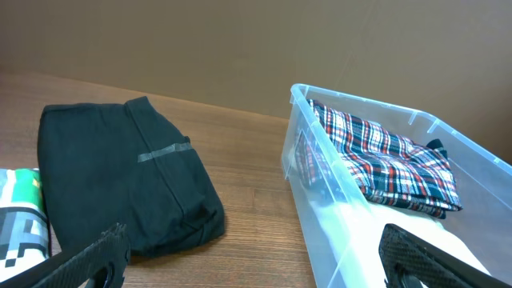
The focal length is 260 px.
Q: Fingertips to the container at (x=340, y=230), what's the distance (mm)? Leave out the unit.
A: 158
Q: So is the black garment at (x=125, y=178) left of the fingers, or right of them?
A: left
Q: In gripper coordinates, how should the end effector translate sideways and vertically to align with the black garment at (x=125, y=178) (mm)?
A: left 145 / down 88
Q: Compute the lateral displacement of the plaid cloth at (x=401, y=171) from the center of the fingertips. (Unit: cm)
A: right 19.3
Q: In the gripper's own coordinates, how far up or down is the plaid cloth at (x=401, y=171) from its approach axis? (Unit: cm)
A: down 11.2
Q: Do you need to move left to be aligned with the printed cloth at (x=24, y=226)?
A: Yes
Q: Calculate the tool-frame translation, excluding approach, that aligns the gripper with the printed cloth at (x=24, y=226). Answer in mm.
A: left 204 / down 93
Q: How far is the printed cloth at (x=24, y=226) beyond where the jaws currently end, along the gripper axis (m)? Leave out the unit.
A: 0.100
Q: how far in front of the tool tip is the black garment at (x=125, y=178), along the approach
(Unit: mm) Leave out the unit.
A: 169
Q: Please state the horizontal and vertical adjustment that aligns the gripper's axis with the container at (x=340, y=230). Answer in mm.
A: right 74 / down 96
